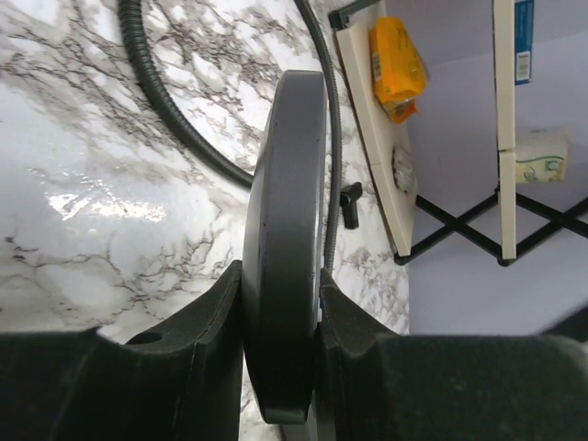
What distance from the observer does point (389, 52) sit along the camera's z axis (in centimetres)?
58.1

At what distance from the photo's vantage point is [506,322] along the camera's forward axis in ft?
2.793

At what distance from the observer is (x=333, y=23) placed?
0.528m

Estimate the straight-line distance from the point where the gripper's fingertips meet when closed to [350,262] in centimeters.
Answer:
43.8

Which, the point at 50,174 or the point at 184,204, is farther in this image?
the point at 184,204

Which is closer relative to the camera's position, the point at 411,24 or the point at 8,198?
the point at 8,198

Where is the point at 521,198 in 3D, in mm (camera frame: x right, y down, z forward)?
(503, -58, 797)

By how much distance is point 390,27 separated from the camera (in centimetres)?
57.7

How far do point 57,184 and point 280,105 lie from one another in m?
0.168

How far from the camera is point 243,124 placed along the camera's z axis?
1.136 feet

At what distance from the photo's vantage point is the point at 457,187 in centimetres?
89.5

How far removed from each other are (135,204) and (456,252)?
85.4 centimetres

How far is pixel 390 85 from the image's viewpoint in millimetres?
578

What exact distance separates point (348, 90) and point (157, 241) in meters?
0.440

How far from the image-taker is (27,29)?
188 mm

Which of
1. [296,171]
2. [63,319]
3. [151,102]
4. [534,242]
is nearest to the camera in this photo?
[296,171]

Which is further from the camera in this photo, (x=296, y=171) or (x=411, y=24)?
(x=411, y=24)

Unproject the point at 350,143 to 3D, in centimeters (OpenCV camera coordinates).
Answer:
(8.8, -13.3, 58.8)

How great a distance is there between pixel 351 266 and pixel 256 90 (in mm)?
322

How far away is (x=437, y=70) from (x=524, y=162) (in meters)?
0.412

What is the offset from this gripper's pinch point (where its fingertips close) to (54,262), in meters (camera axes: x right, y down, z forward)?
(-0.127, 0.002, 0.048)

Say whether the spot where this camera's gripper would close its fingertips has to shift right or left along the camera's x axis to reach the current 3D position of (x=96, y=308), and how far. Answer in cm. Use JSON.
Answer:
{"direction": "left", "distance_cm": 11.5}

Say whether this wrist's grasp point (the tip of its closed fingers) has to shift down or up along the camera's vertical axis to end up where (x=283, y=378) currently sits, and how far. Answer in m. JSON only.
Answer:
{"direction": "down", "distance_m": 0.019}

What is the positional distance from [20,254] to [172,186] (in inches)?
4.27

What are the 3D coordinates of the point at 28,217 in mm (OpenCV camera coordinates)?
(-141, -4, 187)

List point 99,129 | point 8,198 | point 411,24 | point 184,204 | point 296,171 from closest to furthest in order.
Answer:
point 296,171 → point 8,198 → point 99,129 → point 184,204 → point 411,24

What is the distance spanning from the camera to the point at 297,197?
0.084 m
